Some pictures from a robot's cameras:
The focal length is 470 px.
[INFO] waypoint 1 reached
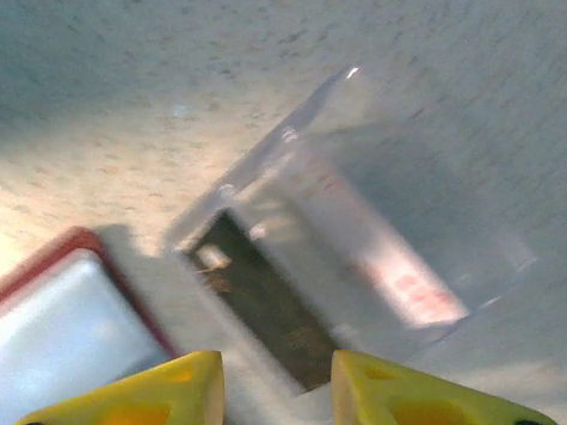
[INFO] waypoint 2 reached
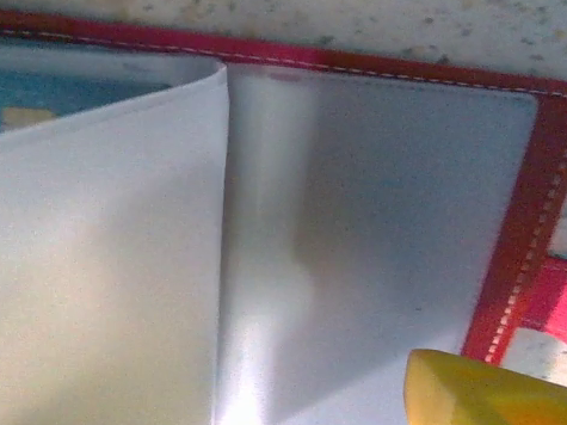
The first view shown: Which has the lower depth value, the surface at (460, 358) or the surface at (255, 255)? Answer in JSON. {"result": "surface at (255, 255)"}
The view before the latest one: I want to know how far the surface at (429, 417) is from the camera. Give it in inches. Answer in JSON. {"result_in": 2.8}
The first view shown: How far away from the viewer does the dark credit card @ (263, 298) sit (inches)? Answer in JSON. {"result_in": 7.9}
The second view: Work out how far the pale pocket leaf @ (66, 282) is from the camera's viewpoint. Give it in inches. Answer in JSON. {"result_in": 2.4}
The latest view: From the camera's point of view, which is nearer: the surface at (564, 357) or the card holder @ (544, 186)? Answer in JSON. {"result": "card holder @ (544, 186)"}
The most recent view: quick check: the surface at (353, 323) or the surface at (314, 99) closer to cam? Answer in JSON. {"result": "surface at (314, 99)"}
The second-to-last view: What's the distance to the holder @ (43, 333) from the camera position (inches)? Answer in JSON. {"result_in": 8.6}
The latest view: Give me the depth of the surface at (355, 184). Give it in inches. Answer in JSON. {"result_in": 3.8}
